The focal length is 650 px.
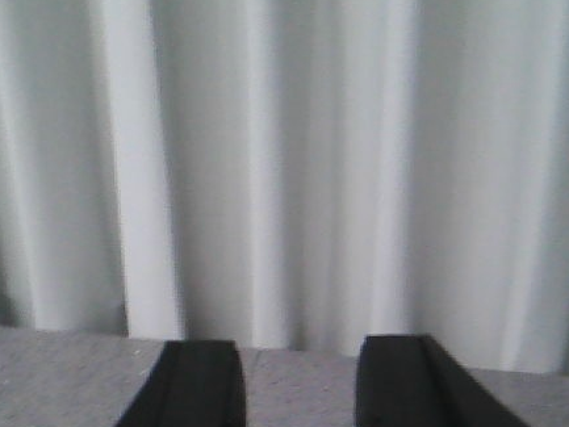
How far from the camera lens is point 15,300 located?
2.614 ft

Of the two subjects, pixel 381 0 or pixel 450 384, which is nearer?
pixel 450 384

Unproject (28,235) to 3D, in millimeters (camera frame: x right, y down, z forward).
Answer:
(-279, 24, 708)

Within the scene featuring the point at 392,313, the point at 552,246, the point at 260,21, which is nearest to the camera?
the point at 260,21

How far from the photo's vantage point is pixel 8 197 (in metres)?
0.739

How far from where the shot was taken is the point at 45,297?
747mm

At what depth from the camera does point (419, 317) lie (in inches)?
28.05

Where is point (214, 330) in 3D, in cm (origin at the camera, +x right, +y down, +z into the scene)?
(-8.1, 13.6, 75.3)

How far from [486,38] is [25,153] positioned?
470mm

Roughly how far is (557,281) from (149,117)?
0.442m

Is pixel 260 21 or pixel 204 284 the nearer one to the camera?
pixel 260 21

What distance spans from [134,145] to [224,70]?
0.387ft

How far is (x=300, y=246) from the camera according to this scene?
2.253ft

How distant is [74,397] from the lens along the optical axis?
64.1 centimetres

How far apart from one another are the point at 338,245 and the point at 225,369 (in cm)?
60.1

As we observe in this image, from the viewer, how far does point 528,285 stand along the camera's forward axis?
0.658 metres

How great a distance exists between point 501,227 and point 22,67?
50.5cm

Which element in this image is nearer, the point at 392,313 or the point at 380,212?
the point at 380,212

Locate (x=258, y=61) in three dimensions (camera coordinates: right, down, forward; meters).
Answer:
(-0.025, -0.143, 0.606)

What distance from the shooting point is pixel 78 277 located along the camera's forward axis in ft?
2.451

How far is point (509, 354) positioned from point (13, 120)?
1.865 ft

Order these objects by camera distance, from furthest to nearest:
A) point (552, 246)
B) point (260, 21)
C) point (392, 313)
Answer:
point (392, 313)
point (552, 246)
point (260, 21)

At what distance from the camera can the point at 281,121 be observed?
62.7cm
